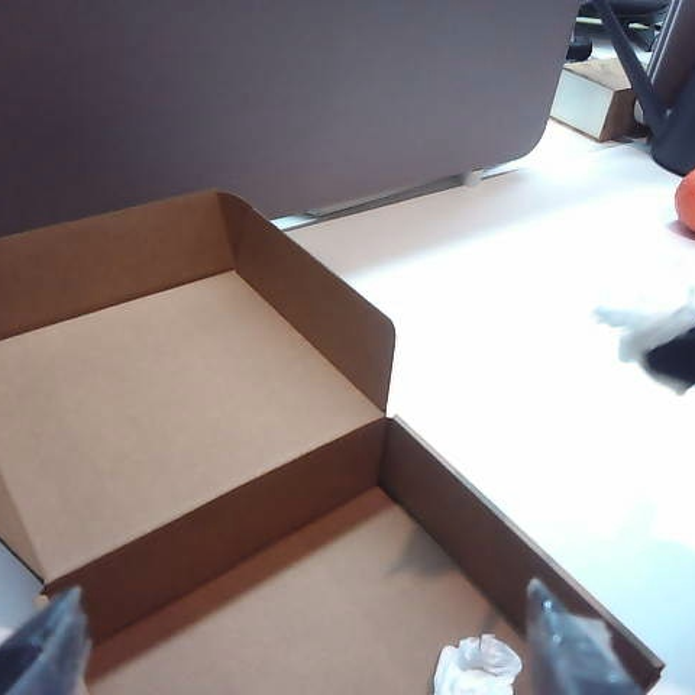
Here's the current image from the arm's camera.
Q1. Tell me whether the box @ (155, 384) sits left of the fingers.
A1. Yes.

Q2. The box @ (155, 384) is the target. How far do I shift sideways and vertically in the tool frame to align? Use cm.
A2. 11.8 left, then 12.6 down

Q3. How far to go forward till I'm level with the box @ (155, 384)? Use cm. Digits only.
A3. 26.2

